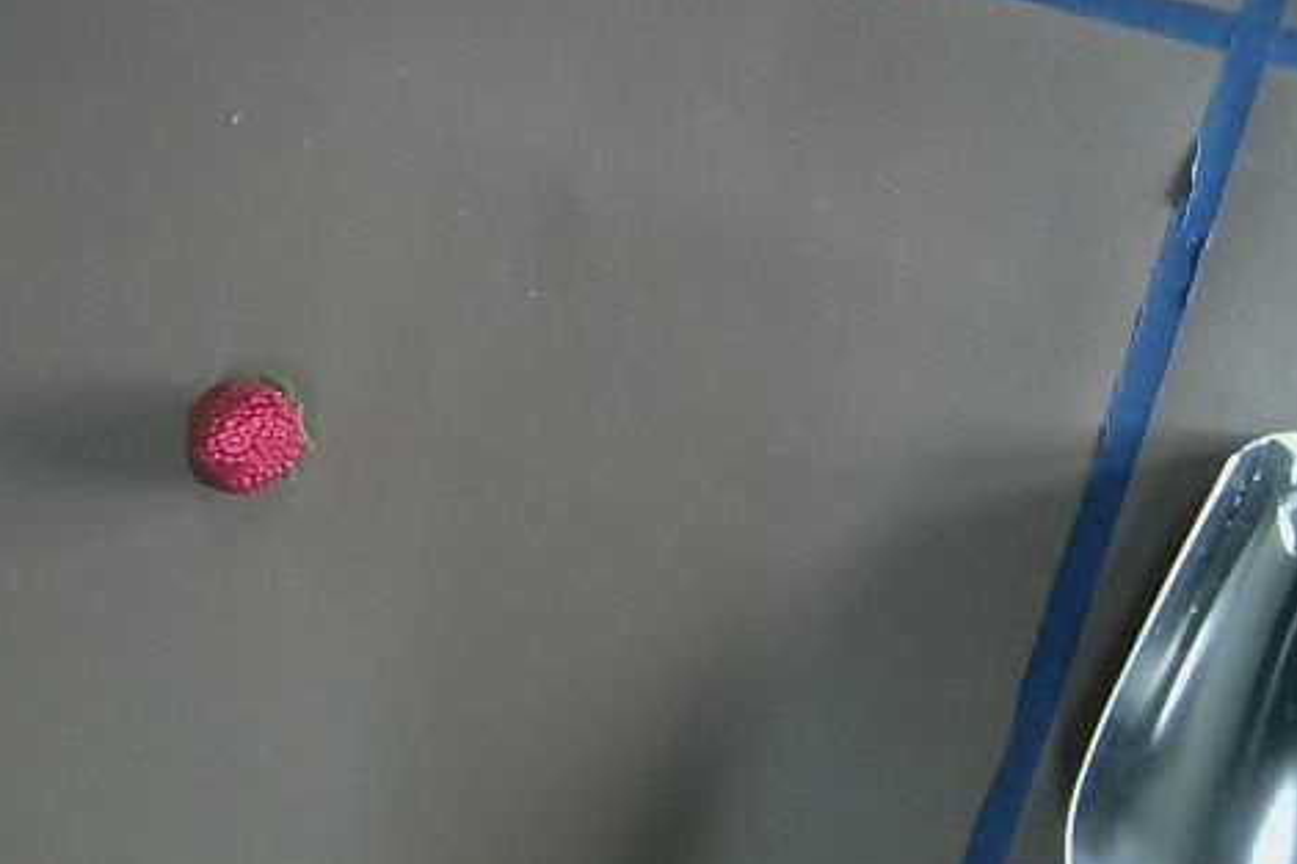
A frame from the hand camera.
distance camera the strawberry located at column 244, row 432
The strawberry located at column 244, row 432 sits about 343 millimetres away.
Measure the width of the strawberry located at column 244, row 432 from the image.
Roughly 33 millimetres.
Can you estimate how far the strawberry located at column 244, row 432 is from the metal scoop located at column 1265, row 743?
They're about 265 millimetres apart.
